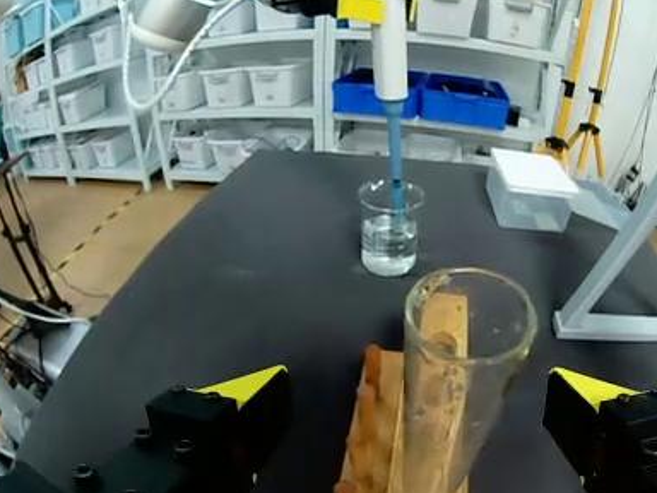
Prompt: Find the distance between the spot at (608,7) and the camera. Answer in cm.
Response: About 128.7 cm.

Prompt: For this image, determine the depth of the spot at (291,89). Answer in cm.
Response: About 177.8 cm.

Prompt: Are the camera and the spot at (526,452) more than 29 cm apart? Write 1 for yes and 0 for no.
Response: 0

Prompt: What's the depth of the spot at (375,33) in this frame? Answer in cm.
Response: About 24.5 cm.

